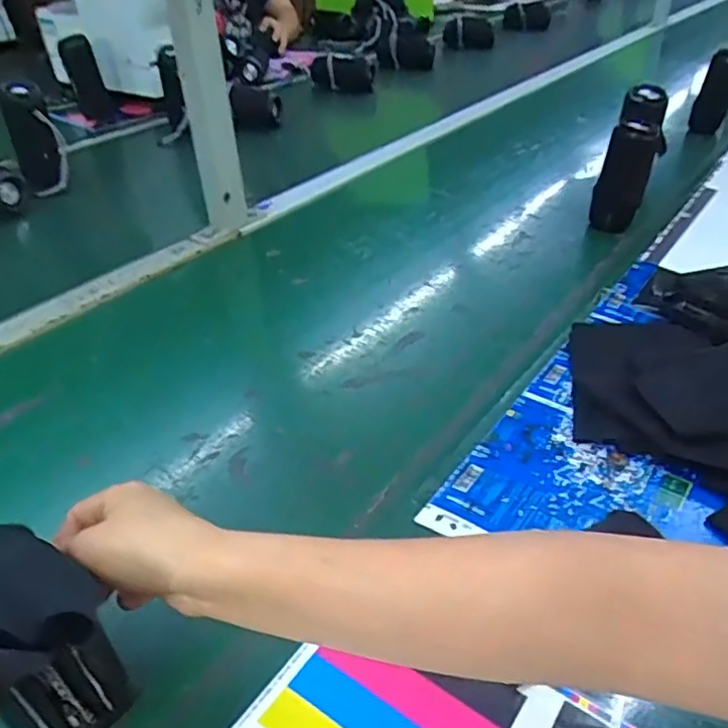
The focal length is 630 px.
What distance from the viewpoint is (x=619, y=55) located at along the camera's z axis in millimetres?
1501

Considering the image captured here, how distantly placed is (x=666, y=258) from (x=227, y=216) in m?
0.58

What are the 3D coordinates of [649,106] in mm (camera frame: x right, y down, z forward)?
(391, -351, 868)

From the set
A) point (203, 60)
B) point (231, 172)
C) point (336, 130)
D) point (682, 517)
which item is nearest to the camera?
point (682, 517)

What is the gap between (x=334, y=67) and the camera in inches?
53.45

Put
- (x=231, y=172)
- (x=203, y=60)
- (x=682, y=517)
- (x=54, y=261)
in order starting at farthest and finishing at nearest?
(x=54, y=261)
(x=231, y=172)
(x=203, y=60)
(x=682, y=517)

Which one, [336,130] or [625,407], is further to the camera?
[336,130]

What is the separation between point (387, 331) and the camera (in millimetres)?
704

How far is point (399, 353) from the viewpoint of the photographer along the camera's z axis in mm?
686

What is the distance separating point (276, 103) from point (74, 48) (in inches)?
14.21

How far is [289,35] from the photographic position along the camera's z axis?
1.63 meters

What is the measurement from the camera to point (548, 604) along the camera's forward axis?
0.958 ft

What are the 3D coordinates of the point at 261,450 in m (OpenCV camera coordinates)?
(-0.091, 0.078, 0.568)

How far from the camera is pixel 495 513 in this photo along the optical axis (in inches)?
19.62

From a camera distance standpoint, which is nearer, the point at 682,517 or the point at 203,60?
the point at 682,517

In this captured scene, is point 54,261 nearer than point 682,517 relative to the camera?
No

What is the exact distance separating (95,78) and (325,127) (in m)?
0.54

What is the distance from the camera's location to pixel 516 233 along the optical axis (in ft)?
2.87

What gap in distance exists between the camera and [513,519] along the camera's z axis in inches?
19.45

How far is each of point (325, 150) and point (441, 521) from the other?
1.36 m

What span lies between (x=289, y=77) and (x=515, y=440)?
1179 mm

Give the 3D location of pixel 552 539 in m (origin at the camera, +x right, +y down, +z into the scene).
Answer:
(0.095, 0.089, 0.314)

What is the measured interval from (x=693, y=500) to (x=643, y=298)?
0.30 m
